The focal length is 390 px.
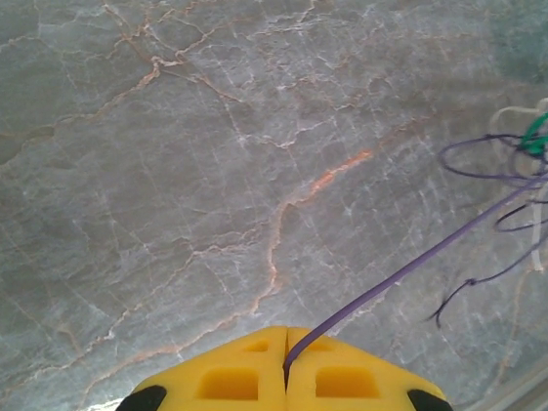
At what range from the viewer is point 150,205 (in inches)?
6.79

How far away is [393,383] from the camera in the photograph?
0.066m

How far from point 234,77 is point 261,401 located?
0.168m

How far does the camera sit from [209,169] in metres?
0.187

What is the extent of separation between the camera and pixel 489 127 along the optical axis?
0.311m

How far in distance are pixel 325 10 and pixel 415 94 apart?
0.286ft

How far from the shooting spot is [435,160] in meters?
0.273

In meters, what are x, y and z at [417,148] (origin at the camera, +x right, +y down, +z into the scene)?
(0.100, -0.039, 0.265)

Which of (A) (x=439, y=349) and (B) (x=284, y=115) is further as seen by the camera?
(A) (x=439, y=349)

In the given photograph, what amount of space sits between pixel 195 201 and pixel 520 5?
1.182 feet

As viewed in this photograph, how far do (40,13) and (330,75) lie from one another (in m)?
0.148

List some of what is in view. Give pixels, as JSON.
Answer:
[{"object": "purple cable", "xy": [401, 271]}]

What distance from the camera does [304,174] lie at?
21.5cm

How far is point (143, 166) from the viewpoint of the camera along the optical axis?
0.563 feet

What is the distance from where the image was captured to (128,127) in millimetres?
169

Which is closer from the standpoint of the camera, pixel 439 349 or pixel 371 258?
pixel 371 258

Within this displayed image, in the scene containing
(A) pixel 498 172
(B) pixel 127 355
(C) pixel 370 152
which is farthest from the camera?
(A) pixel 498 172

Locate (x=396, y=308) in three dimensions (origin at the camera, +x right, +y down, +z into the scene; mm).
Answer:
(79, 67, 246)
